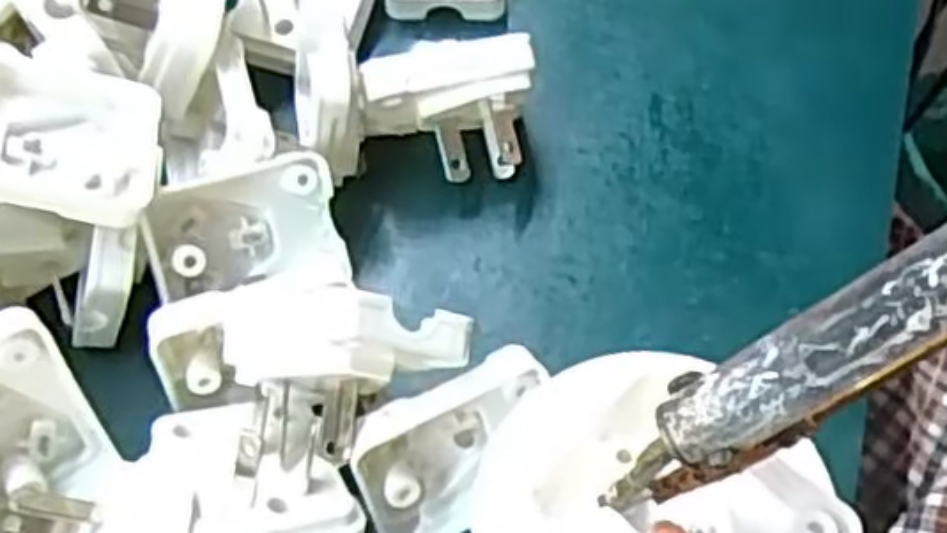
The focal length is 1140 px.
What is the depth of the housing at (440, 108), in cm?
31.0
